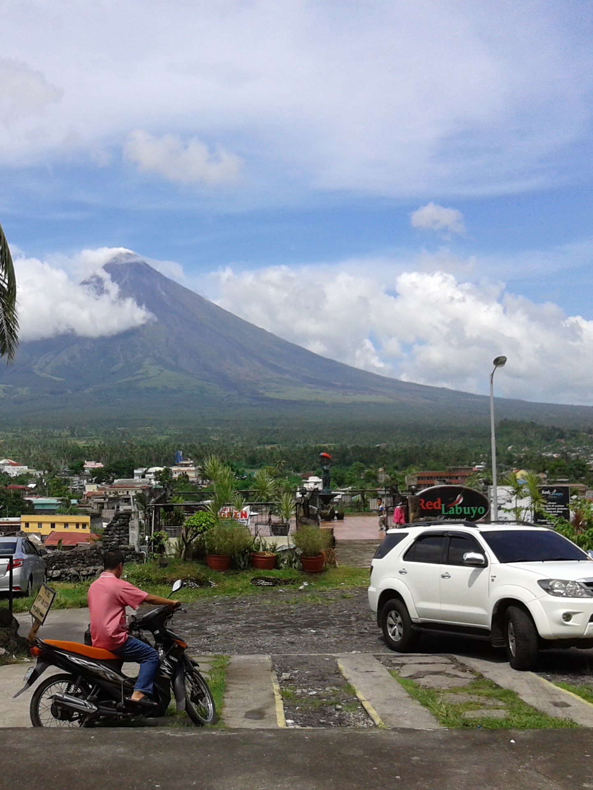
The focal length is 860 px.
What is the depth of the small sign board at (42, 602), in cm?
698.8
